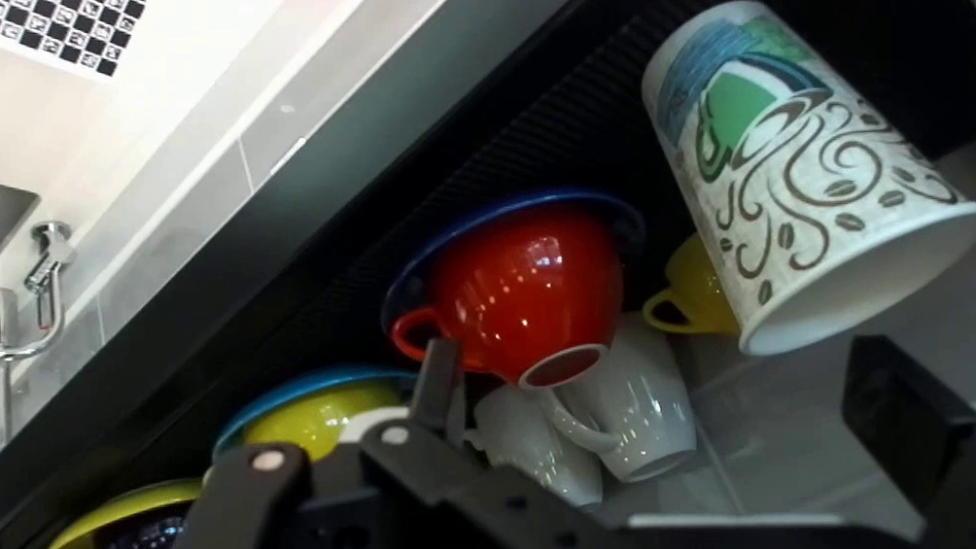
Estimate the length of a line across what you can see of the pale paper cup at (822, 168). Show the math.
True size: about 12.2 cm
Endpoints: (756, 2), (879, 313)
Apparent size = sqrt((879 - 756)^2 + (313 - 2)^2) = 334 px
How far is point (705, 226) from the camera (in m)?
0.251
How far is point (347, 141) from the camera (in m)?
0.290
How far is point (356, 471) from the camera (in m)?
0.113
